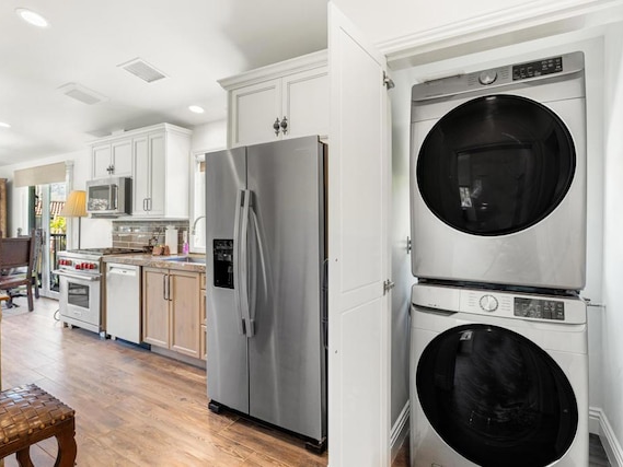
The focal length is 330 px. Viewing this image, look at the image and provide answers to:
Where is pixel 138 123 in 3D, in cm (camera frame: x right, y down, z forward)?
(-212, -136, 417)

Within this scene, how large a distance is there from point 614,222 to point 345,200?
1.55 meters

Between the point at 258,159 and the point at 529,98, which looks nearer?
the point at 529,98

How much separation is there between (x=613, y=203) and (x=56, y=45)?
150 inches

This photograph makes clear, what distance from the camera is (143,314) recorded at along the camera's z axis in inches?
134

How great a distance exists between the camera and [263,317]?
80.8 inches

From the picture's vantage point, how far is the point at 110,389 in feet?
8.79

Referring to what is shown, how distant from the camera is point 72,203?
16.1 ft

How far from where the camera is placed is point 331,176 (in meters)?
1.20

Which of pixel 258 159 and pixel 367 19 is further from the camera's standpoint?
pixel 258 159

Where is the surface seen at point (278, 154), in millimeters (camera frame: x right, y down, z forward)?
(-192, -467, 1974)

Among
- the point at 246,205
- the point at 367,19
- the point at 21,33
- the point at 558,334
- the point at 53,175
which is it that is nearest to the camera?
the point at 558,334

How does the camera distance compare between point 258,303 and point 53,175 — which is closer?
point 258,303

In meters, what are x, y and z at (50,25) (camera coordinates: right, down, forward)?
(-1.74, -1.40, 2.31)

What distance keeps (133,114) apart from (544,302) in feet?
14.0

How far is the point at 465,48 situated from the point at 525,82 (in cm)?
30

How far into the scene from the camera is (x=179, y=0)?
6.48ft

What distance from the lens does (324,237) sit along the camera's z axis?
6.17 feet

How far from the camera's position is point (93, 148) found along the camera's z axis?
452 centimetres

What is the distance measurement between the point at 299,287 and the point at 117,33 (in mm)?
2160

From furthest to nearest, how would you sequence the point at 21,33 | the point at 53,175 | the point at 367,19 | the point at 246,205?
the point at 53,175, the point at 21,33, the point at 246,205, the point at 367,19

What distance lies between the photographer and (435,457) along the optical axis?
155 centimetres

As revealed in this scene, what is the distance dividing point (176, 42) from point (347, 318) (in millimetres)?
2319
